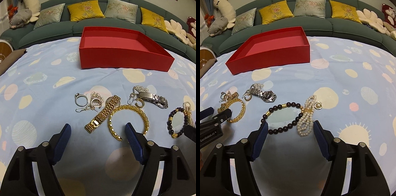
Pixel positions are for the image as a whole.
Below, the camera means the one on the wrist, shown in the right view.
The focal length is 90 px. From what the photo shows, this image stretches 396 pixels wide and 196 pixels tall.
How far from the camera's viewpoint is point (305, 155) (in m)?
0.110

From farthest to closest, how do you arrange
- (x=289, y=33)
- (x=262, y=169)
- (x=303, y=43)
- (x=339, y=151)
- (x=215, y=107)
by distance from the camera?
(x=289, y=33) → (x=303, y=43) → (x=215, y=107) → (x=262, y=169) → (x=339, y=151)

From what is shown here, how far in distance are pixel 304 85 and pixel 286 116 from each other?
0.242ft

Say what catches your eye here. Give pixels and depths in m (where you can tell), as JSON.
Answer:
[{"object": "red cardboard box", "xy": [275, 52], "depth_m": 0.194}, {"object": "dark wooden bead bracelet", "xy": [282, 116]}]

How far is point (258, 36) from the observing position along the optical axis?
0.334 meters

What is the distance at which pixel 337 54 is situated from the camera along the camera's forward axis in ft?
0.801

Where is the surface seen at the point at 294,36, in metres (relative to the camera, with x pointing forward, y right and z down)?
(0.354, -0.009, -0.281)

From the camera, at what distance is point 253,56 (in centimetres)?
19.4

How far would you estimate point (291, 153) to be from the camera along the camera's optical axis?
0.372ft

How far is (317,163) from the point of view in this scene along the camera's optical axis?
0.332 feet

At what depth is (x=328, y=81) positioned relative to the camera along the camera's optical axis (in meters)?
0.182

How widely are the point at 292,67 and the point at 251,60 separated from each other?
4.29 inches

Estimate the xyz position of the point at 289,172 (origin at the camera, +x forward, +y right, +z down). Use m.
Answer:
(0.096, -0.009, 0.102)

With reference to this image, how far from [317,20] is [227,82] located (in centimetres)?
96.1

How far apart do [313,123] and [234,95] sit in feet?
0.593

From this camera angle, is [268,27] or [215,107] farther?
[268,27]

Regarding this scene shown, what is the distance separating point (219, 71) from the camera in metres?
0.273

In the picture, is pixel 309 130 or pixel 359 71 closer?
pixel 309 130
